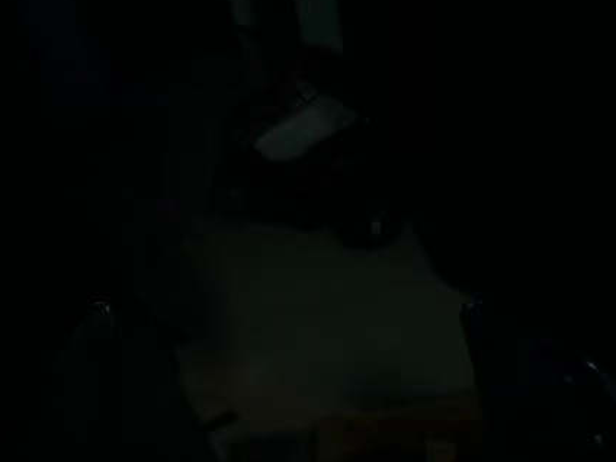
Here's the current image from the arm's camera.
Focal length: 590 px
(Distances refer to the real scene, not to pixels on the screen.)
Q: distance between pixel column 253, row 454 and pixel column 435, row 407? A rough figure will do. ~355 mm
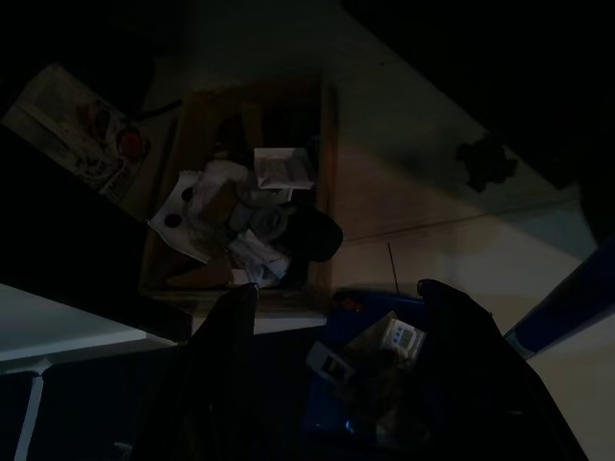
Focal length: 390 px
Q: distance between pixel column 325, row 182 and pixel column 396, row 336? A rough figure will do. ~289 mm
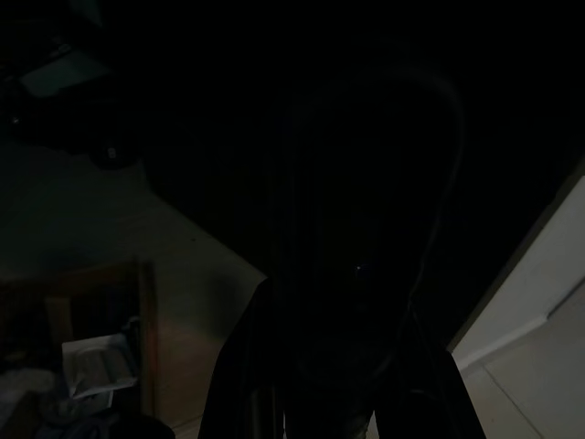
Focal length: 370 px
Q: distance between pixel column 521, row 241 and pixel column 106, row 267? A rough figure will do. ~725 mm
